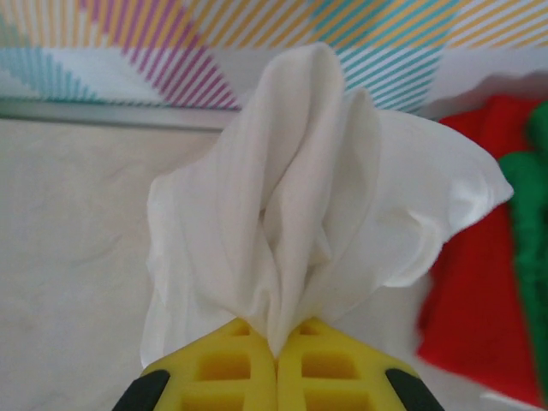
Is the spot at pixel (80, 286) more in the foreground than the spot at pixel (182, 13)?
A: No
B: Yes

A

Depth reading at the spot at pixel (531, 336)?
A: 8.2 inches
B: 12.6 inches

A

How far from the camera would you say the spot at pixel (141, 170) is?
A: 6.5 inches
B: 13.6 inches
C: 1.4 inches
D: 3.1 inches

B

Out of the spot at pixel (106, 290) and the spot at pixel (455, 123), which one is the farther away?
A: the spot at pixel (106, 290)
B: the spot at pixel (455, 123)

A

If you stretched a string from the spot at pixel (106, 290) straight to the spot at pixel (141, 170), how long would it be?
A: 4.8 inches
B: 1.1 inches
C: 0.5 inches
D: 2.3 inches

A

